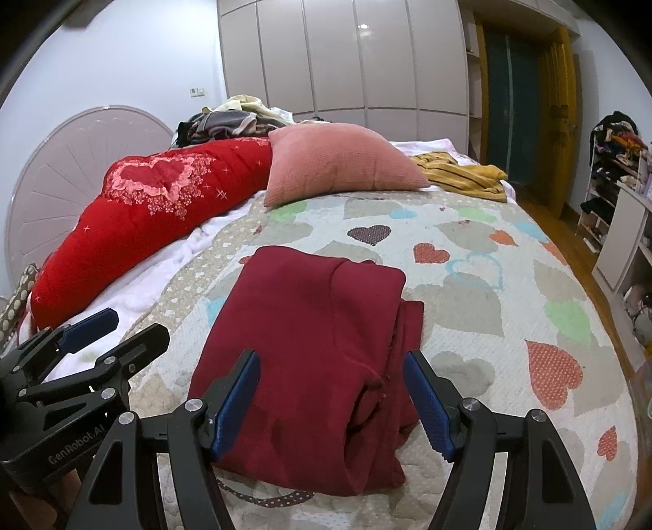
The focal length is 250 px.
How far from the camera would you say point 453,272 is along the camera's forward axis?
33.7 centimetres

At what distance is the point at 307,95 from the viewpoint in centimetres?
166.9

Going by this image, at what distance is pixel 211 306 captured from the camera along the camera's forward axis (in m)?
0.340

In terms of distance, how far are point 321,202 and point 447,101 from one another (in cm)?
183.2

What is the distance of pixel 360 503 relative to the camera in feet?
0.447

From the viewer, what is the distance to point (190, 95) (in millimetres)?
1326

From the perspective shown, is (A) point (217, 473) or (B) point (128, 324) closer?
(A) point (217, 473)

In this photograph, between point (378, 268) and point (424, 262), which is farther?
point (424, 262)

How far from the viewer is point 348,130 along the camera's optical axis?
587 millimetres

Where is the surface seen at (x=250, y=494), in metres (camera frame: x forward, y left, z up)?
(0.145, 0.063, -0.167)

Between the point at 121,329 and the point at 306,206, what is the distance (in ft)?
1.511

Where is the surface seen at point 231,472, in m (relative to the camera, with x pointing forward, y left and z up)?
(0.160, 0.083, -0.157)

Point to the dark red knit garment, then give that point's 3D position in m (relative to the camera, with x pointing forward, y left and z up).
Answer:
[318,347], at (0.205, 0.008, -0.049)

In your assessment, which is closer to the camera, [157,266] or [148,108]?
[157,266]

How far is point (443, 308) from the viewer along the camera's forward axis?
29.0 centimetres

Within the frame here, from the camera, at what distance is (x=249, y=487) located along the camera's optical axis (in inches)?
5.93

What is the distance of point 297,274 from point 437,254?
0.240m

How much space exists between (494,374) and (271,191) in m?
0.549
